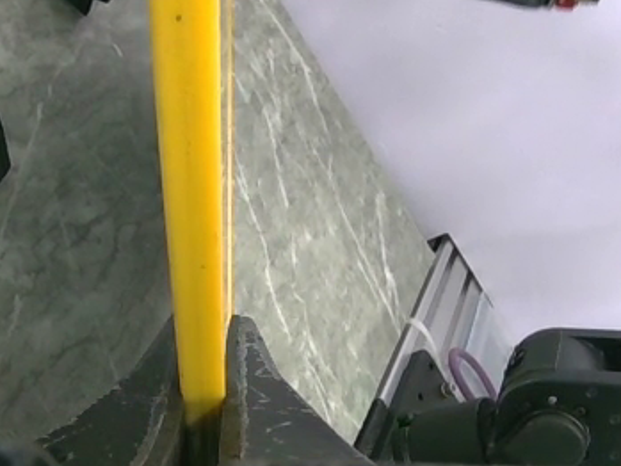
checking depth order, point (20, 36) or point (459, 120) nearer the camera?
Point (20, 36).
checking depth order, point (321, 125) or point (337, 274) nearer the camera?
Point (337, 274).
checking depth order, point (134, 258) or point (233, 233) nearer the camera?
Point (134, 258).
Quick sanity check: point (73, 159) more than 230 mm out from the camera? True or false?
True.
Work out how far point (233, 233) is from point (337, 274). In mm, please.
111 mm.
